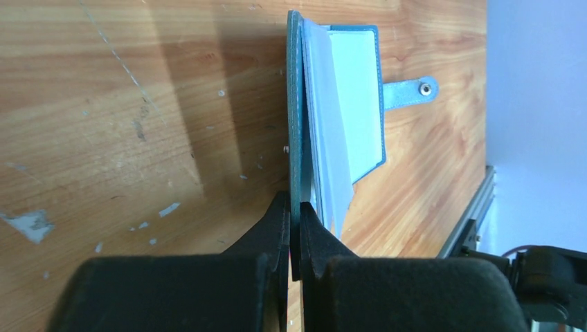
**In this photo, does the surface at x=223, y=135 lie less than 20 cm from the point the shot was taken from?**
Yes

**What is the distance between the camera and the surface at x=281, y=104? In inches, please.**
~6.3 in

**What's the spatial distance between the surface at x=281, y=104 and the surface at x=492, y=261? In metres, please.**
~0.406 m

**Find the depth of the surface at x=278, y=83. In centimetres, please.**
~15.7 cm

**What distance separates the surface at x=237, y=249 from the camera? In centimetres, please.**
~8.5 cm

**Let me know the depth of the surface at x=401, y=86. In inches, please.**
~9.9 in

